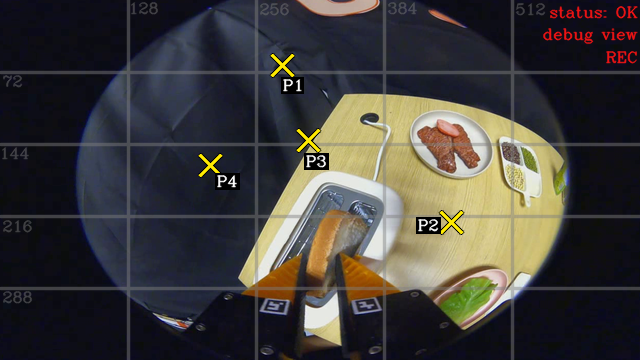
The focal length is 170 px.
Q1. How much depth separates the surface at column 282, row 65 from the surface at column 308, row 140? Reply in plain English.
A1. My estimate is 27.4 centimetres.

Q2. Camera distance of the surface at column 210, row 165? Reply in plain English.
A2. Depth: 57.6 centimetres.

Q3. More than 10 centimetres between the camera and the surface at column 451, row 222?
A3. yes

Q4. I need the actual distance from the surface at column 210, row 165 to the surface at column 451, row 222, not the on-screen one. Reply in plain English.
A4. 77.6 centimetres or so.

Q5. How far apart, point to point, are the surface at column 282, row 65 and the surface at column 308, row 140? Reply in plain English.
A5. Around 45.3 centimetres.

